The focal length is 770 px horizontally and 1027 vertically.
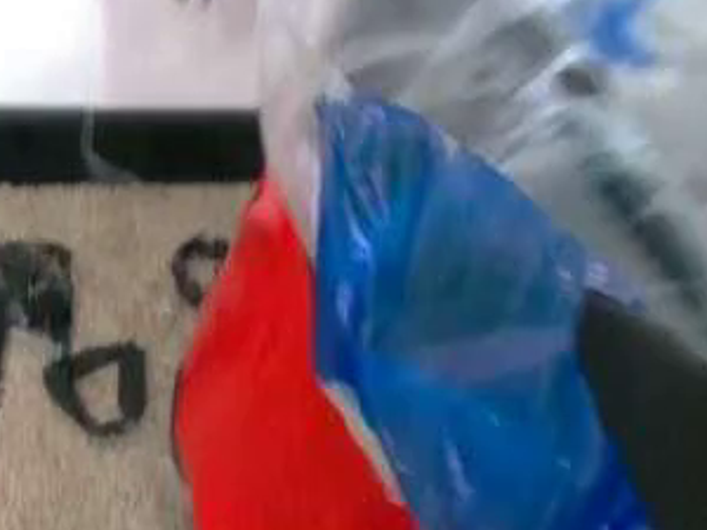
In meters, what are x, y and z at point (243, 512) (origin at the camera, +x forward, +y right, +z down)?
(0.278, -0.040, 0.069)

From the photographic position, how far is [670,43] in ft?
1.113

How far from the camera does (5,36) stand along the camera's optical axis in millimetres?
478

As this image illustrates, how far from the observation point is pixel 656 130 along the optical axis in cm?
33.4

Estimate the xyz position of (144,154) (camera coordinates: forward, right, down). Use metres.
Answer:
(0.562, -0.156, -0.063)

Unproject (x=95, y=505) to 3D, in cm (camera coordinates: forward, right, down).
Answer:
(42.4, -14.9, 10.5)

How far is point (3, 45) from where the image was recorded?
480 millimetres

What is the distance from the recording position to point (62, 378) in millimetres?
458

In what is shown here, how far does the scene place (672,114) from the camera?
336 millimetres

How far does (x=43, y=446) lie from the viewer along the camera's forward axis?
0.432 metres

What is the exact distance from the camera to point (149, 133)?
55.6 centimetres

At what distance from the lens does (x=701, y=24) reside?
339 mm
